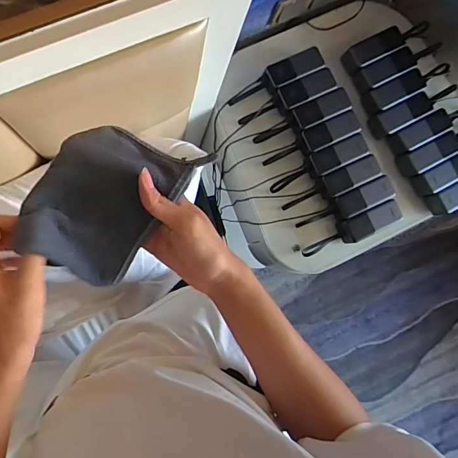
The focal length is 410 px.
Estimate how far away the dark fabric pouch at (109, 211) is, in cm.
34.9
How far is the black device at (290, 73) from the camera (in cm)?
94.5
